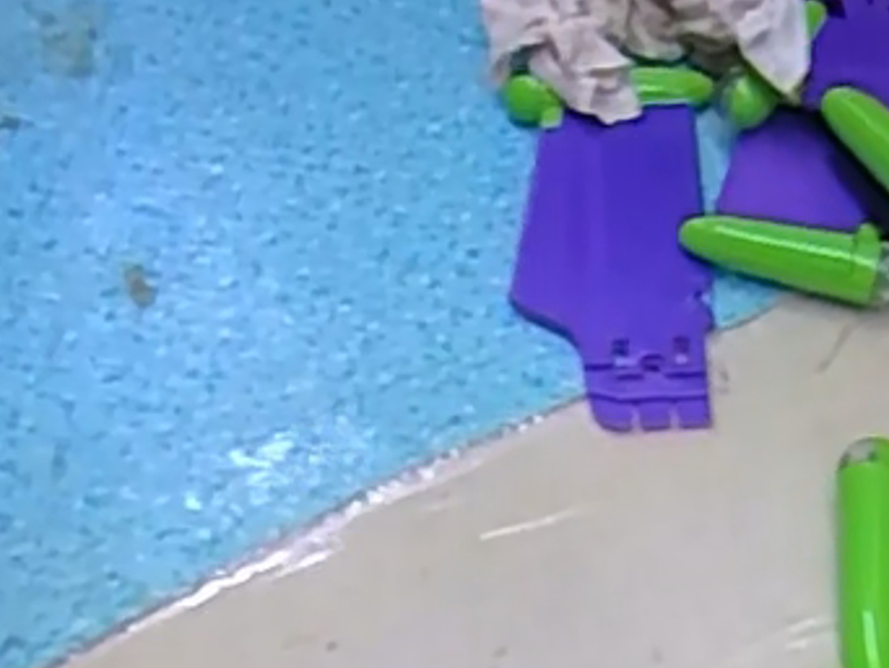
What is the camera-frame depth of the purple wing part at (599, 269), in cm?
29.7
